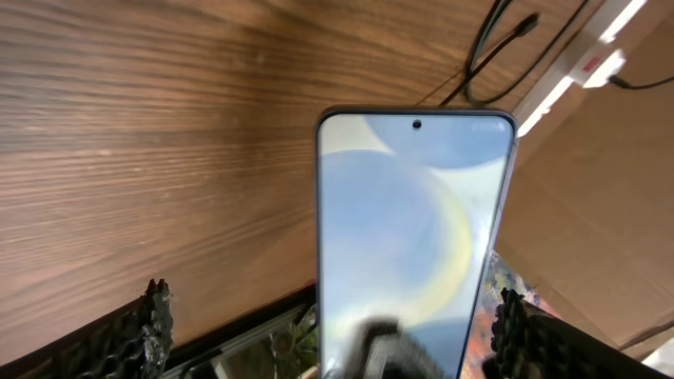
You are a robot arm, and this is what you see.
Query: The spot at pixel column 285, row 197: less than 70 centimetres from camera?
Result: yes
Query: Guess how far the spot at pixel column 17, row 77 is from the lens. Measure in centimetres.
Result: Maybe 12 centimetres.
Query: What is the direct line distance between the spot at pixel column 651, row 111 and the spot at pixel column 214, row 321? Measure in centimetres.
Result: About 89 centimetres, straight-line.
